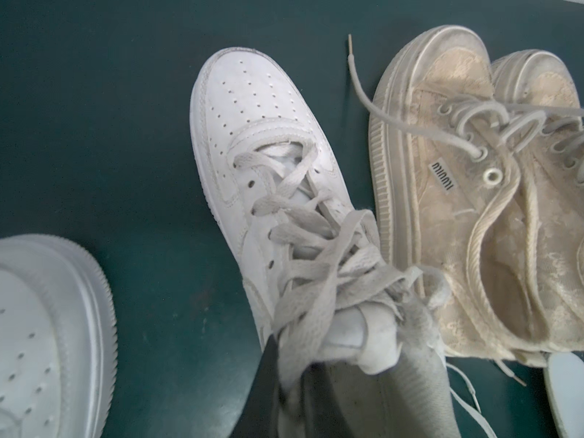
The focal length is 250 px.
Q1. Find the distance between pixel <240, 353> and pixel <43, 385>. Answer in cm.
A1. About 10 cm.

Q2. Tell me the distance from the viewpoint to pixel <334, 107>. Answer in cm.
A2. About 21 cm.

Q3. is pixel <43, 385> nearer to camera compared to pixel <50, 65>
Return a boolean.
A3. True

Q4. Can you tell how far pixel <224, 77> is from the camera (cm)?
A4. About 16 cm.

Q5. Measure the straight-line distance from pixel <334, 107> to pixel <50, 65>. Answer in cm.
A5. About 21 cm.

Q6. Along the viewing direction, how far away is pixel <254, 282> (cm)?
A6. About 12 cm.

